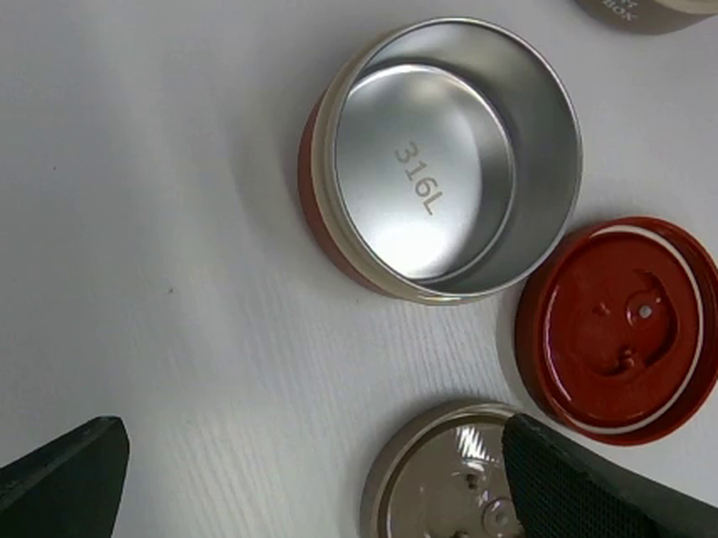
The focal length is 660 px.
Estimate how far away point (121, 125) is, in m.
0.276
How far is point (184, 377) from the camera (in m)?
0.292
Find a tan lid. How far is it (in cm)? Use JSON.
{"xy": [443, 535], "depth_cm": 32.6}
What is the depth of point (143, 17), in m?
0.275
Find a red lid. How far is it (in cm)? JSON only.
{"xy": [622, 316], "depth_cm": 34.1}
